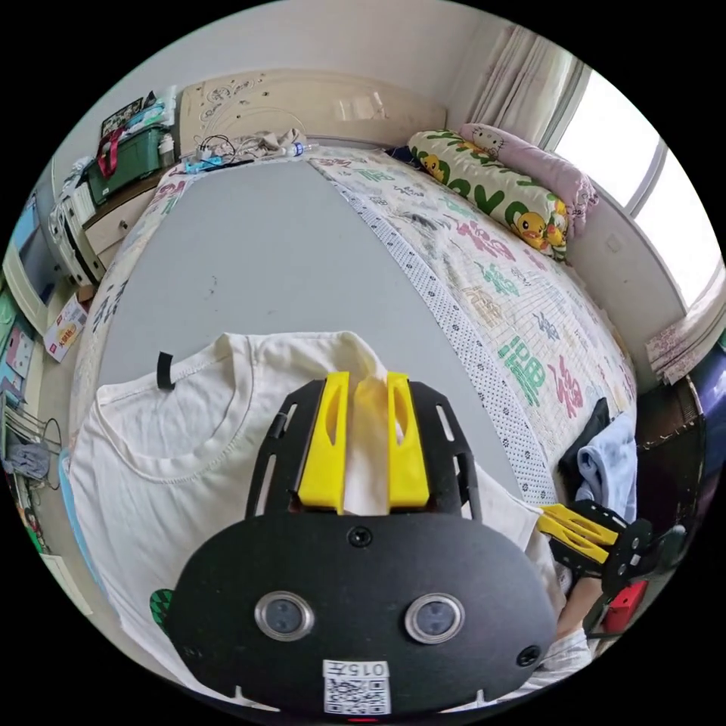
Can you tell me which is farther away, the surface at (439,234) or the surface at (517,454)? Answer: The more distant is the surface at (439,234).
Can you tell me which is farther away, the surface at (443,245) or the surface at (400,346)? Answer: The more distant is the surface at (443,245).
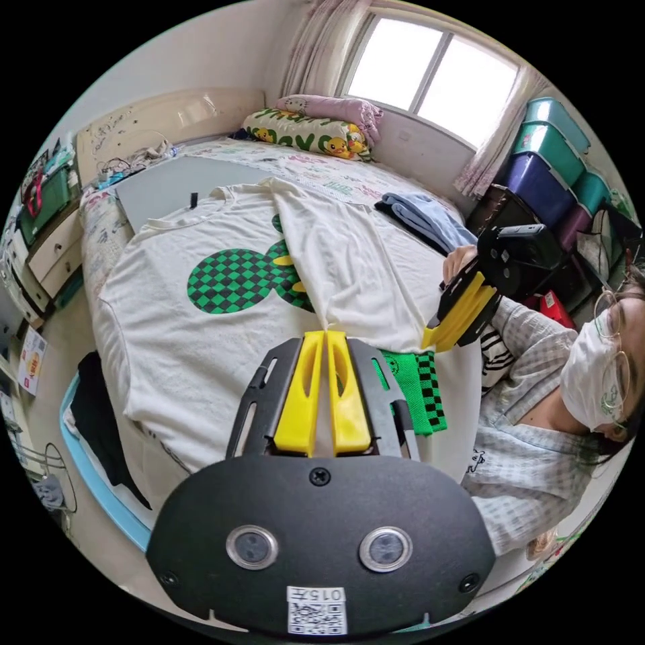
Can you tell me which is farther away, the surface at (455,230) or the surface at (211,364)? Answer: The more distant is the surface at (455,230).
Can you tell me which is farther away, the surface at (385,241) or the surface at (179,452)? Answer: The more distant is the surface at (385,241).
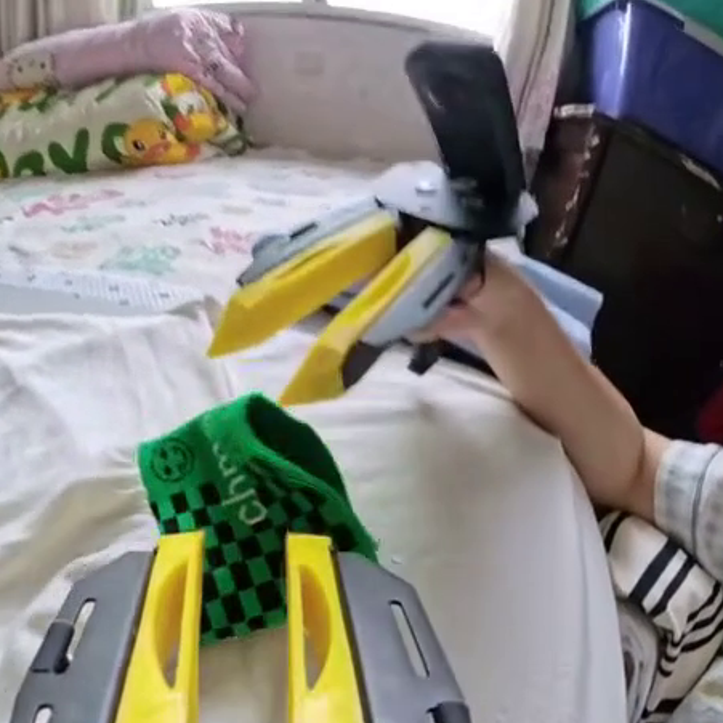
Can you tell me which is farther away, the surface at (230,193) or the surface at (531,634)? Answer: The more distant is the surface at (230,193).
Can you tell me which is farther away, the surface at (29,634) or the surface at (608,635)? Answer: The more distant is the surface at (608,635).
